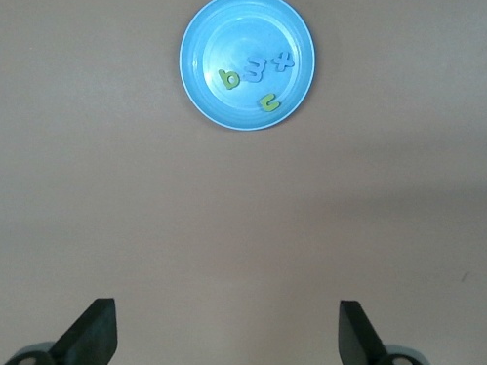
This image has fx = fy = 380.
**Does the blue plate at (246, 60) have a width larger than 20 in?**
no

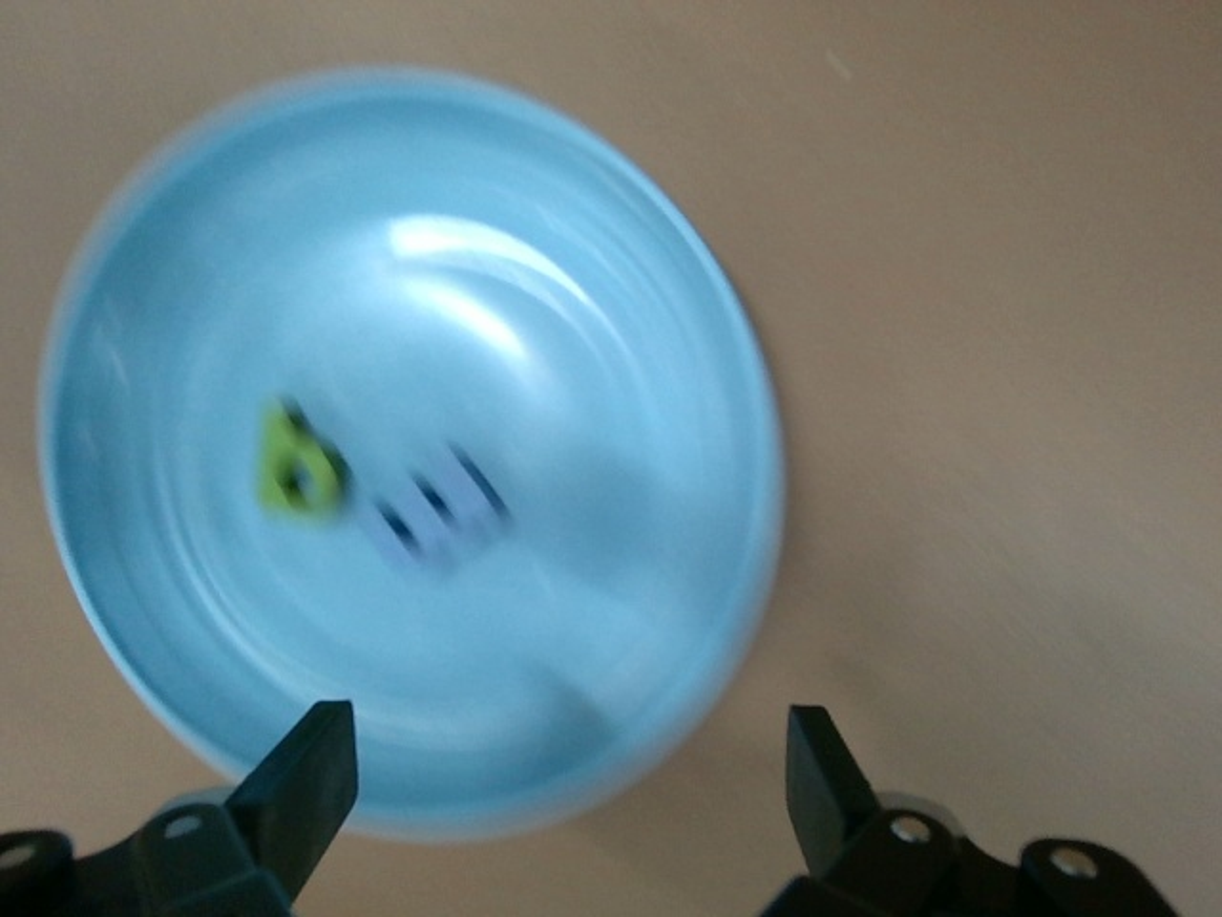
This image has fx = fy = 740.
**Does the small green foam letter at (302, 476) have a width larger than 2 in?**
no

